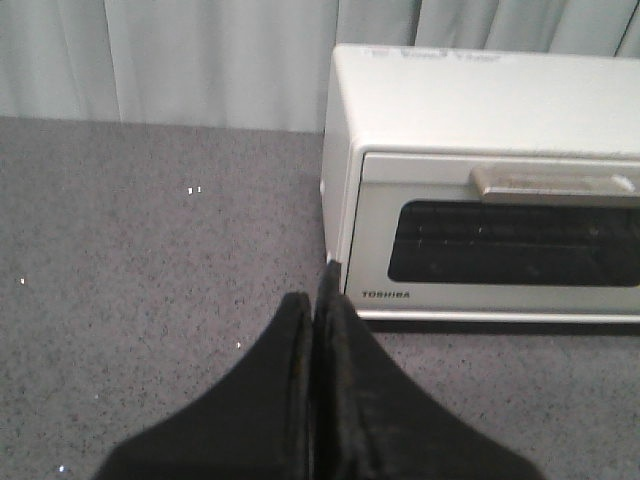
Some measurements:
### I'm trying to tell which is farther from the camera, point column 297, row 279 or point column 111, row 367. Use a full sentence.
Checking point column 297, row 279 against point column 111, row 367, the farther from the camera turns out to be point column 297, row 279.

### Estimate how far from the lens point column 240, row 292 is. Use a full sentence.
Measured from the camera, point column 240, row 292 is 47.6 centimeters away.

### How far is point column 74, row 242 located from point column 317, row 53? Use a full sentence.
The Euclidean distance from point column 74, row 242 to point column 317, row 53 measures 38.8 centimeters.

### Point column 111, row 367 from point column 487, row 184, distance? Use a full sentence.
From point column 111, row 367 to point column 487, row 184 it is 32.3 centimeters.

